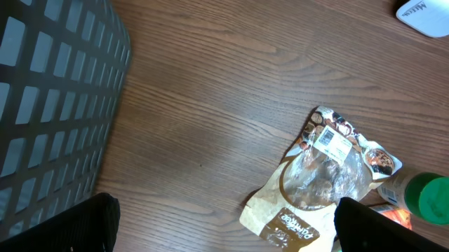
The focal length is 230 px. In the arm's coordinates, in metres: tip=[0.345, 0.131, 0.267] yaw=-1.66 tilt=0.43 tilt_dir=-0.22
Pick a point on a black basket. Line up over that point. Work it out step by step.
Black basket: pixel (66, 48)
Going straight down, the gripper lands at: (215, 142)
Offset right in the image ≈ -0.122 m
Offset up in the image ≈ 0.094 m
Image right, in the arm's axes = (cos(yaw), sin(yaw)) = (cos(-1.66), sin(-1.66)) = (-0.089, -0.996)
Image up, in the arm's axes = (-sin(yaw), cos(yaw)) = (0.996, -0.089)
Move = offset right * image right + offset up * image up = -0.122 * (-0.089, -0.996) + 0.094 * (0.996, -0.089) = (0.104, 0.113) m
New position = tip + move = (0.345, 0.131) + (0.104, 0.113) = (0.449, 0.244) m
Distance to move = sqrt(0.104^2 + 0.113^2) = 0.154 m
Lined up already (within 0.02 m)? 0.154 >= 0.02, so no
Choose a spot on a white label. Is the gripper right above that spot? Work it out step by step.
White label: pixel (332, 144)
Going straight down, the gripper lands at: (215, 142)
Offset right in the image ≈ 0.179 m
Offset up in the image ≈ 0.001 m
Image right, in the arm's axes = (cos(yaw), sin(yaw)) = (cos(-1.66), sin(-1.66)) = (-0.089, -0.996)
Image up, in the arm's axes = (-sin(yaw), cos(yaw)) = (0.996, -0.089)
Move = offset right * image right + offset up * image up = 0.179 * (-0.089, -0.996) + 0.001 * (0.996, -0.089) = (-0.015, -0.178) m
New position = tip + move = (0.345, 0.131) + (-0.015, -0.178) = (0.330, -0.047) m
Distance to move = sqrt((-0.015)^2 + (-0.178)^2) = 0.179 m
Lined up (within 0.02 m)? 0.179 >= 0.02, so no
